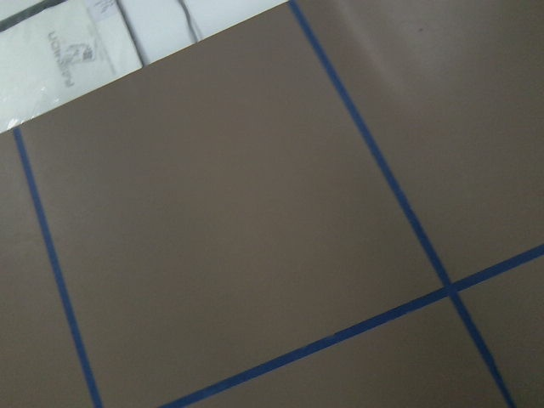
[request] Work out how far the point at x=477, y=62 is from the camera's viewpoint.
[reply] Looks like 43.7 centimeters.
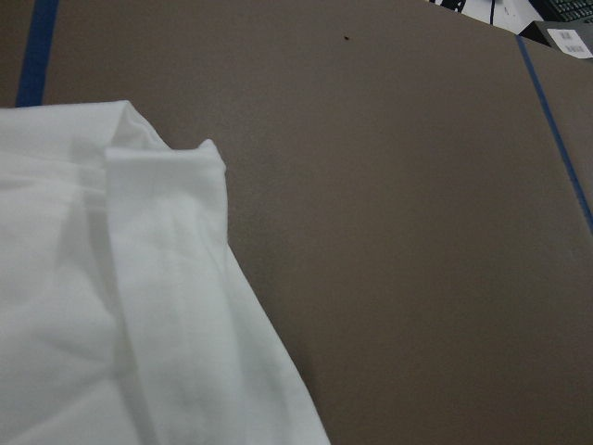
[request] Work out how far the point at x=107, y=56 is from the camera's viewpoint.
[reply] Looks like 22.2 centimeters.
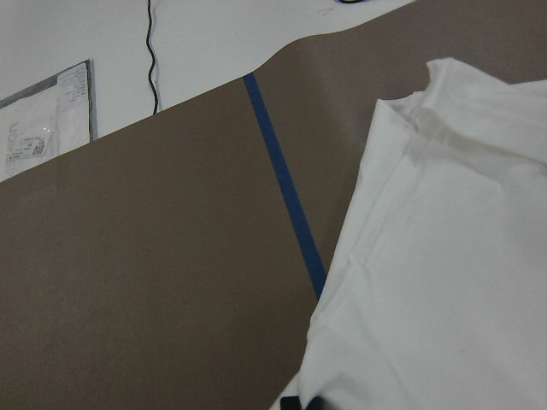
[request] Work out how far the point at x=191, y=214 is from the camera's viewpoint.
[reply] Looks like 29.6 centimeters.
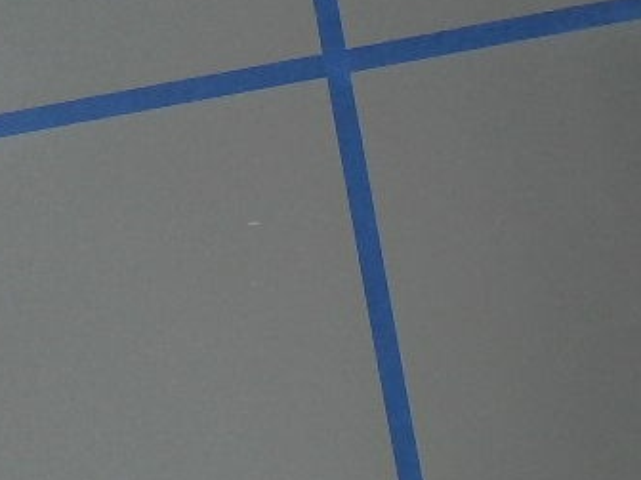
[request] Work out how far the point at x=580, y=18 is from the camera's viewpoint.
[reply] Looks like 36.8 centimeters.
